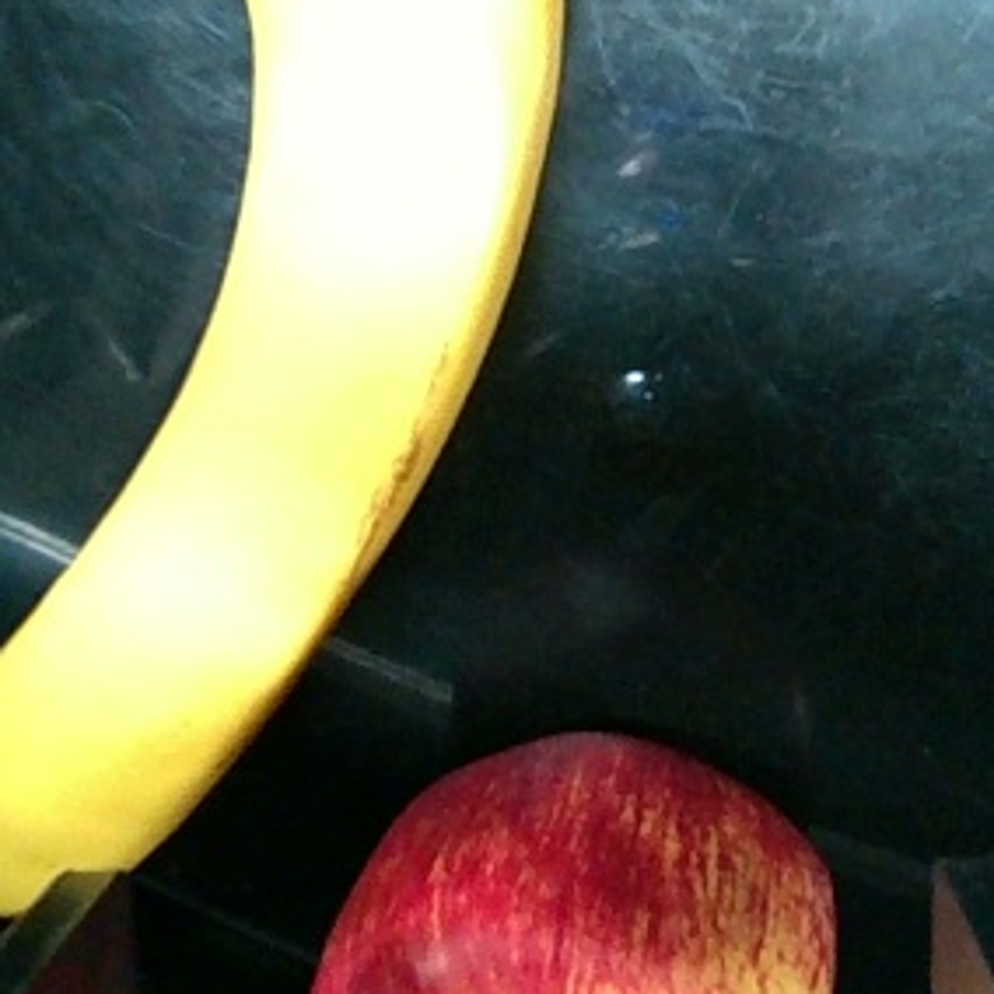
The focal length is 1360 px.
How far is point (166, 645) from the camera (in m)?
0.169
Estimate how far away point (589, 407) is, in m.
0.198
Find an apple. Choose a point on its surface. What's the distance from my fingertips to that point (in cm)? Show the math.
Where the fingertips would meet: pixel (541, 895), depth ≈ 16.4 cm
Apple: pixel (572, 988), depth ≈ 14.9 cm
Ahead = object depth - fingertip depth = 14.9 - 16.4 = -1.5 cm
Right of the fingertips ≈ 0.4 cm
Down from the fingertips ≈ 0.5 cm
Total distance = sqrt(ahead^2 + right^2 + down^2) = sqrt((-1.5)^2 + 0.4^2 + 0.5^2) = 1.6 cm
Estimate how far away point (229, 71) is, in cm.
19.0
